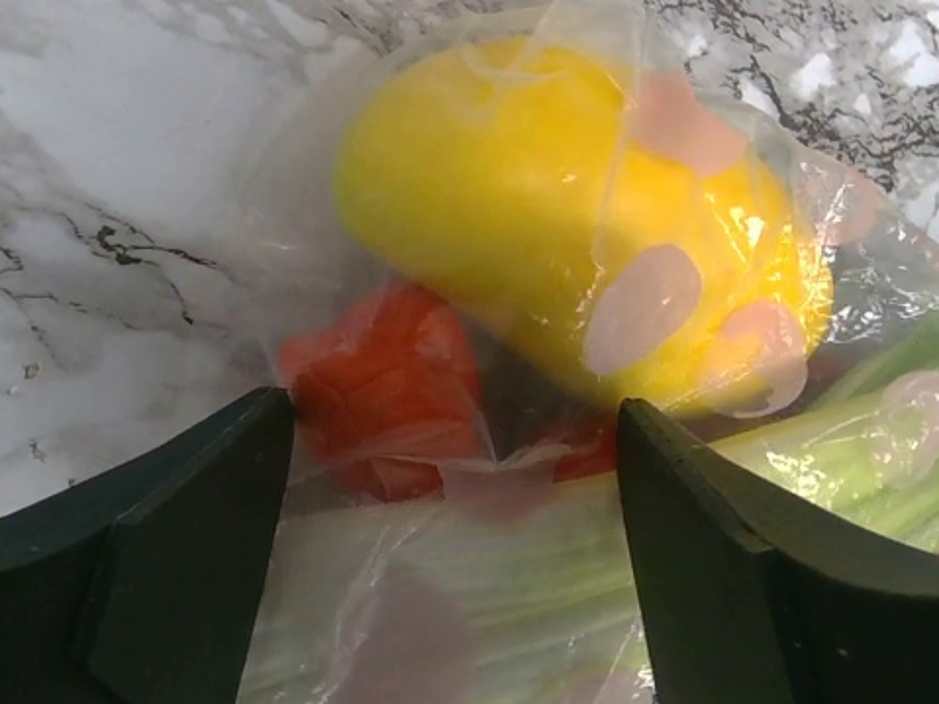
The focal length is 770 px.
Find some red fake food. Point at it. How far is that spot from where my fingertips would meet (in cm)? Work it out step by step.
Where the fingertips would meet: pixel (446, 418), depth ~ 14.9 cm
Red fake food: pixel (385, 381), depth ~ 13.5 cm
Ahead = object depth - fingertip depth = 13.5 - 14.9 = -1.4 cm
Right of the fingertips ~ -1.0 cm
Down from the fingertips ~ -0.8 cm
Total distance = sqrt(ahead**2 + right**2 + down**2) = sqrt((-1.4)**2 + (-1.0)**2 + (-0.8)**2) = 1.9 cm
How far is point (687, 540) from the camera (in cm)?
9.9
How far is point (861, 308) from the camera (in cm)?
16.8
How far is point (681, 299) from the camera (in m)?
0.135
